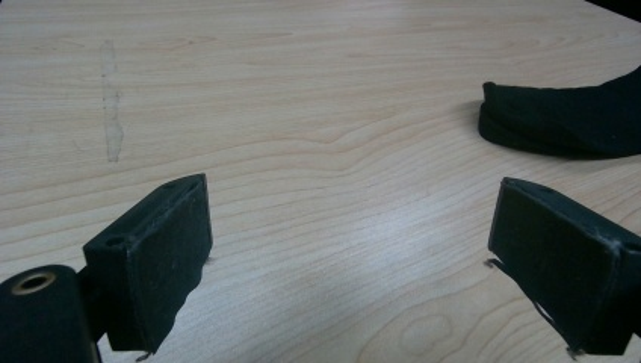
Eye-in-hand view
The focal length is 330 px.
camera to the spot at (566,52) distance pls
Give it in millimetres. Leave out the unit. 369
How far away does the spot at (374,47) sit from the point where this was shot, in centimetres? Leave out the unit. 31.5
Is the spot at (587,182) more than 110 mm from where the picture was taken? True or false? True
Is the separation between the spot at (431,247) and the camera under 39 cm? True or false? True
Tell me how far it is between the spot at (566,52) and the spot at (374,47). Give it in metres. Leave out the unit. 0.235
